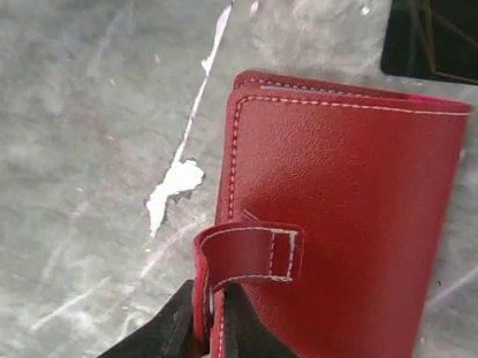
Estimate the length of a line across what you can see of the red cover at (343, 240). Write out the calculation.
Actual size ~ 7.3 cm
Opposite edges: (216, 211), (432, 262)
Size in the image = sqrt((432 - 216)**2 + (262 - 211)**2) = 222 px
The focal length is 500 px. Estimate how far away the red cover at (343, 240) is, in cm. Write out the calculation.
Distance = focal length * actual size / size in the image = 500 * 7.3 / 222 = 16.4 cm
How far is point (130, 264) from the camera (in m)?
0.208
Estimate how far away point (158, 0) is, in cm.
17.5
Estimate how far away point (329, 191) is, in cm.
15.6
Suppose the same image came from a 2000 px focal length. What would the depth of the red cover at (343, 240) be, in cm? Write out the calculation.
Distance = focal length * actual size / size in the image = 2000 * 7.3 / 222 = 65.8 cm
